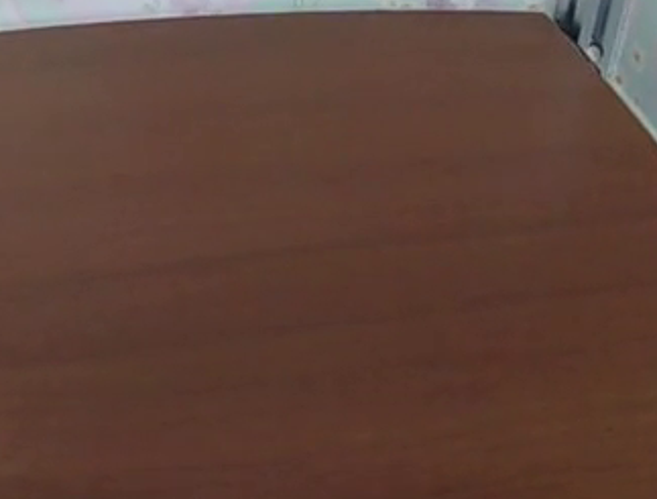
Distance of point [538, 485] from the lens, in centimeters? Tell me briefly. The distance from the camera to point [538, 485] is 23.2 cm.
